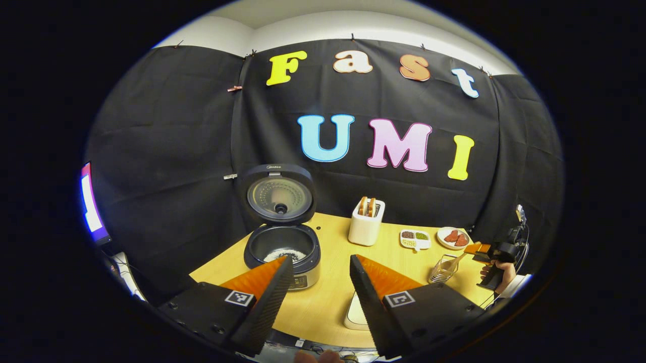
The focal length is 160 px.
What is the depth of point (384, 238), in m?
0.712
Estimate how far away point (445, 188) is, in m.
0.784
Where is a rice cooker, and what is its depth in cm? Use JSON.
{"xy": [281, 251], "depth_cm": 50.8}
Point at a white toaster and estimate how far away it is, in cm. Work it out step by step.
Location: (366, 228)
Edge pixels: (351, 218), (380, 225)
Span in the image = √((380 - 351)² + (225 - 218)²) = 30 px
Actual span ≈ 12.3 cm
Depth = focal length · actual span / span in the image = 160 · 12.3 / 30 = 65.6 cm
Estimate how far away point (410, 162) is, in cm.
81.0
